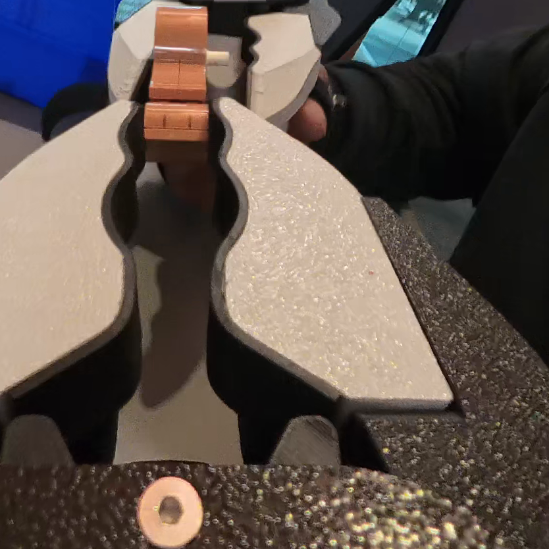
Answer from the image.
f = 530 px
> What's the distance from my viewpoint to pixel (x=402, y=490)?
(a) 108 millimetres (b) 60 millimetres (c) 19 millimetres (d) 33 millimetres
b
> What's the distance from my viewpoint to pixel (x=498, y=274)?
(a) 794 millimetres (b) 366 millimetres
b
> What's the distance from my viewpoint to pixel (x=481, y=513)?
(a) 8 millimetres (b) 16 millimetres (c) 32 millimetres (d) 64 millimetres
d
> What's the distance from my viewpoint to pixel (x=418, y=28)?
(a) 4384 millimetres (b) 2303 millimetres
a
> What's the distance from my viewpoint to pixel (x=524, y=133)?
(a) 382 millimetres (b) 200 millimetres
a
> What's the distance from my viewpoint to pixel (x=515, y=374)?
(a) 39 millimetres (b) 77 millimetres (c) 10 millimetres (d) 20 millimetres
b
